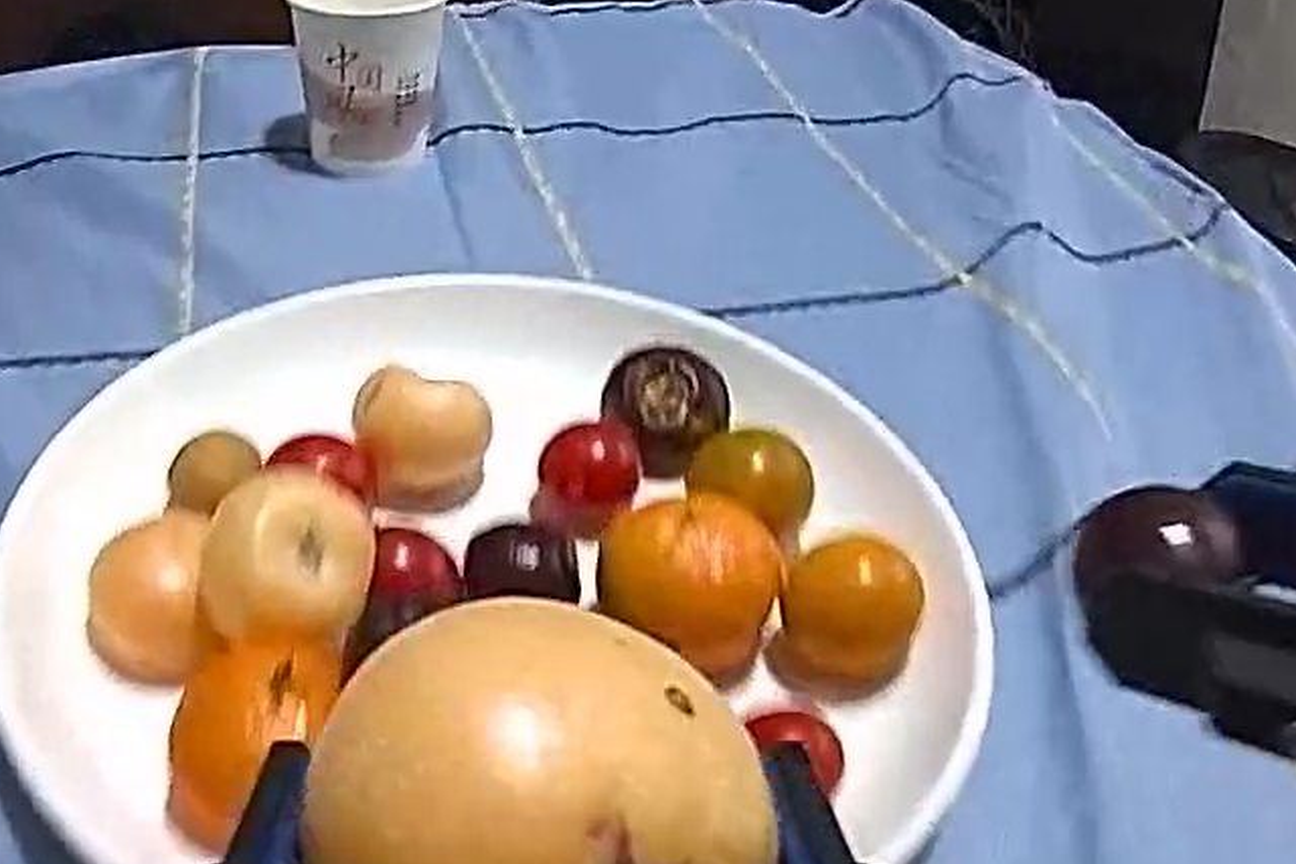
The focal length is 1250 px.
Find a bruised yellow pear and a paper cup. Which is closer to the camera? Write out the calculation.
Bruised yellow pear: at (533, 804), depth ≈ 9.4 cm
Paper cup: at (365, 19), depth ≈ 49.3 cm
Comparison: 9.4 < 49.3
Closer to the camera: bruised yellow pear
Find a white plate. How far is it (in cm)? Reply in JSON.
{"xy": [286, 367], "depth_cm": 38.8}
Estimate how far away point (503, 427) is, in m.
0.396
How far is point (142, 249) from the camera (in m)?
0.494
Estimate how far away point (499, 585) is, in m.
0.313
